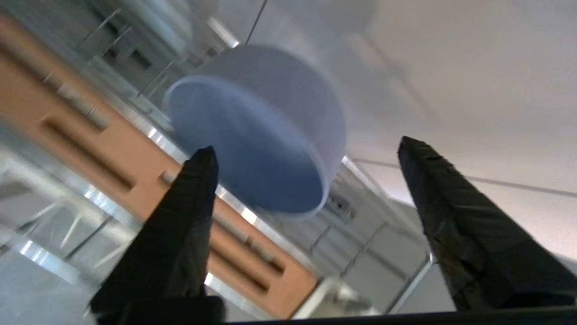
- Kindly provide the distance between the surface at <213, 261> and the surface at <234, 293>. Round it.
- 3 centimetres
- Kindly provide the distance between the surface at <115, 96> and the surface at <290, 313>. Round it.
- 20 centimetres
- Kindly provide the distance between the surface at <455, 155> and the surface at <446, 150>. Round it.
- 1 centimetre
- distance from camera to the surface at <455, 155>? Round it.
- 32 centimetres
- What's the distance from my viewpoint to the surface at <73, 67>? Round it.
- 19 centimetres
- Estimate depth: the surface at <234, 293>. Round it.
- 21 centimetres
